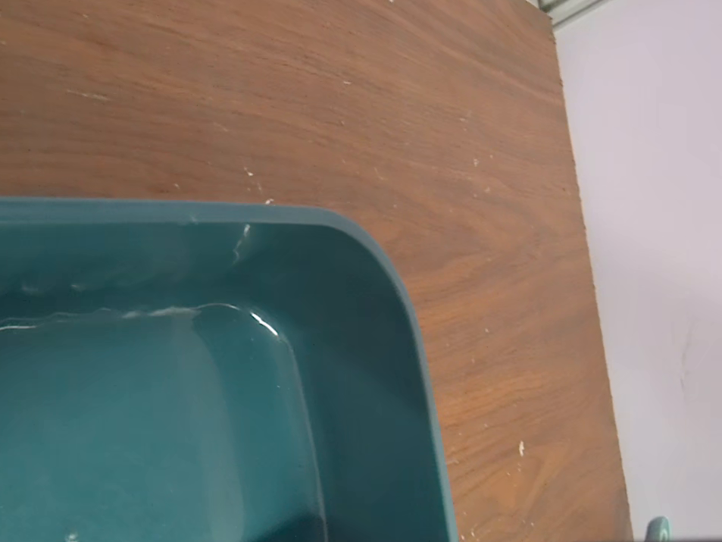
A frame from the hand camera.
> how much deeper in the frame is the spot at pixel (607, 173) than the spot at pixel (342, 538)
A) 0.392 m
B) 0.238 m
A)
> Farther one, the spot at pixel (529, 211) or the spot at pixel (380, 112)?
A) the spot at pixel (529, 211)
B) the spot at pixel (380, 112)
A)
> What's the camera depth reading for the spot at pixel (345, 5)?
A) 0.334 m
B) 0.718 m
A)
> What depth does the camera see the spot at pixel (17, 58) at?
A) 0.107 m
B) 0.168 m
B)
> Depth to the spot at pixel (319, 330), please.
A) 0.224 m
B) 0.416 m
A)
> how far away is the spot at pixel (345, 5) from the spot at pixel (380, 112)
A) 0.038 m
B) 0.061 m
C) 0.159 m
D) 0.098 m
B)
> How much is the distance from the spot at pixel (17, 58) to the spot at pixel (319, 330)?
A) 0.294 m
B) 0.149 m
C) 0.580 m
B)
